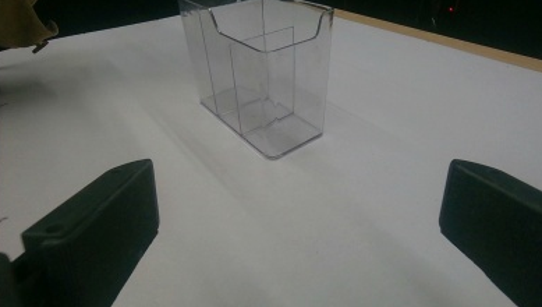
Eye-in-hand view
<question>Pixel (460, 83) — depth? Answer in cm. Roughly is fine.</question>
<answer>33</answer>
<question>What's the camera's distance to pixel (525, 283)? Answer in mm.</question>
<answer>66</answer>
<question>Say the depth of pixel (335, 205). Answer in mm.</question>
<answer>202</answer>
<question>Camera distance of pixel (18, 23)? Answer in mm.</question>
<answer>317</answer>
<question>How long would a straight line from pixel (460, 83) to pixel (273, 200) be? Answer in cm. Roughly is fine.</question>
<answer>26</answer>
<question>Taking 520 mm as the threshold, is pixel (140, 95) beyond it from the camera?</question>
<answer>No</answer>
